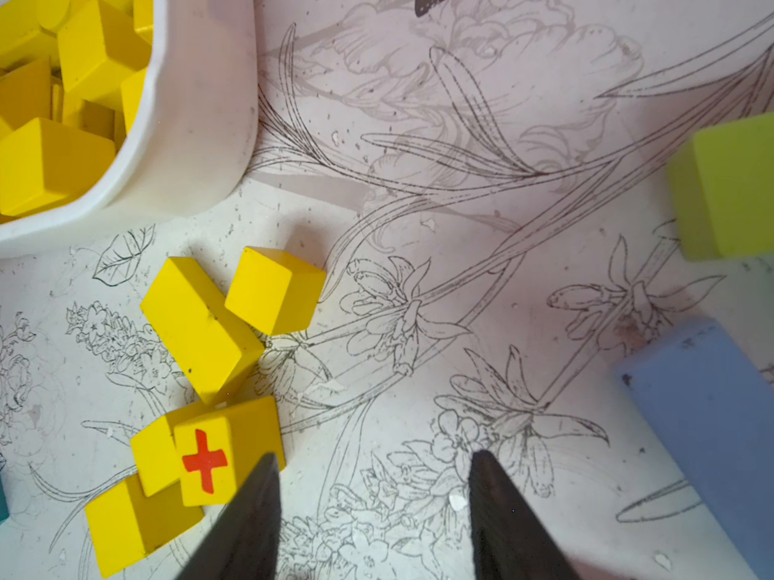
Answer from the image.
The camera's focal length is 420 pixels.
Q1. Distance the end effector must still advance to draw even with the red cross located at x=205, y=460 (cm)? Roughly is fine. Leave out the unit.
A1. 4

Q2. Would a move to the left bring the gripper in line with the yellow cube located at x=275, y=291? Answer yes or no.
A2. yes

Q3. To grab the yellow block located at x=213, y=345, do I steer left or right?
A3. left

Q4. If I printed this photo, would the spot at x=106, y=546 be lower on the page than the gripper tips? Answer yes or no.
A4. yes

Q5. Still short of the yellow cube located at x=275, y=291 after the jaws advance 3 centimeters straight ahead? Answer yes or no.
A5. yes

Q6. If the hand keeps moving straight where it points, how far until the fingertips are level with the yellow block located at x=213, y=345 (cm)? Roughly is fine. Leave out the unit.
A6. 8

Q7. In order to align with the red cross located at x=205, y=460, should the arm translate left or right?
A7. left

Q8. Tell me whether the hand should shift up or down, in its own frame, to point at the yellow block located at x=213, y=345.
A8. down

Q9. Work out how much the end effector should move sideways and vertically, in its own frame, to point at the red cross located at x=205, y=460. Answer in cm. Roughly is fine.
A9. left 6 / down 5

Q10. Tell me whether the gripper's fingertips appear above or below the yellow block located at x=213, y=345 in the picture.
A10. below

